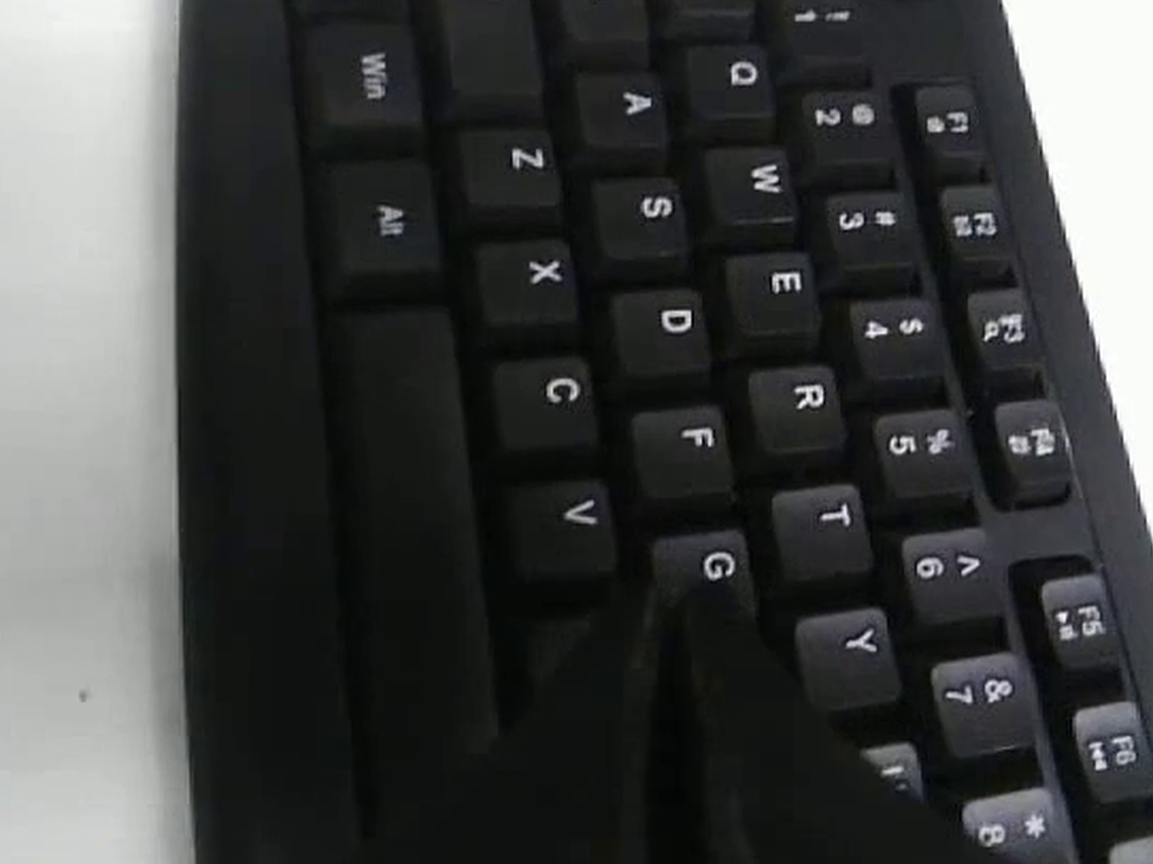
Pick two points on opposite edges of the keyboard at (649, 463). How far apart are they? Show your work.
Real size ≈ 14.6 cm
Edge pixels: (181, 463), (1128, 463)
Size in the image = 1128 − 181 = 947 px
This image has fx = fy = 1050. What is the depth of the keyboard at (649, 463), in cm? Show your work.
Distance from the camera = focal length × real size ÷ size in the image = 1050 × 14.6 ÷ 947 = 16.2 cm
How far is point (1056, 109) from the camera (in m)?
0.210
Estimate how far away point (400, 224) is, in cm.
15.6
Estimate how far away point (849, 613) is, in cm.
15.3
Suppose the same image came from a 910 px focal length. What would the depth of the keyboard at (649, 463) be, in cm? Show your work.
Distance from the camera = focal length × real size ÷ size in the image = 910 × 14.6 ÷ 947 = 14.0 cm
